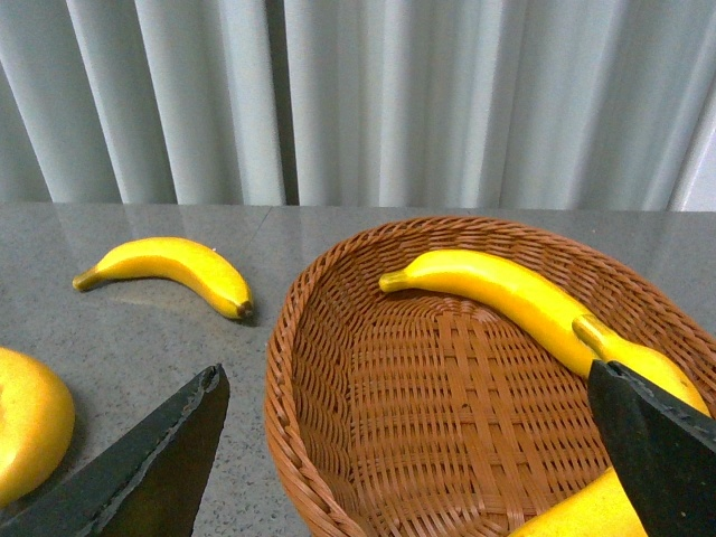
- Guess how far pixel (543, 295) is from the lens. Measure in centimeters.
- Estimated at 33.1 centimeters.
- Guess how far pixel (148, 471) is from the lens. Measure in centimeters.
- Estimated at 6.8 centimeters.
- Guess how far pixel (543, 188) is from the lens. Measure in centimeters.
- Estimated at 63.6 centimeters.
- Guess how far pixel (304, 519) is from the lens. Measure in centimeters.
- Estimated at 16.8 centimeters.
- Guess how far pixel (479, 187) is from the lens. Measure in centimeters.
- Estimated at 62.8 centimeters.
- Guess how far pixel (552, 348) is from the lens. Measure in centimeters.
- Estimated at 31.9 centimeters.
